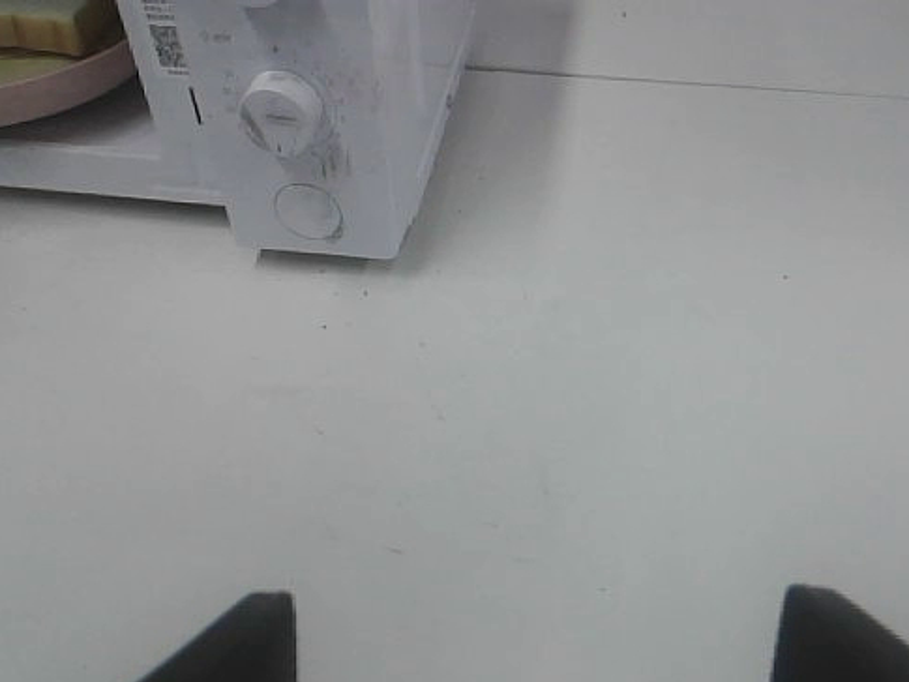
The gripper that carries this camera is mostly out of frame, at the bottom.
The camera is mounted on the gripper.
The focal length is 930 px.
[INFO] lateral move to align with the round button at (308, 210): 0.114 m to the left
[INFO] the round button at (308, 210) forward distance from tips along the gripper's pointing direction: 0.414 m
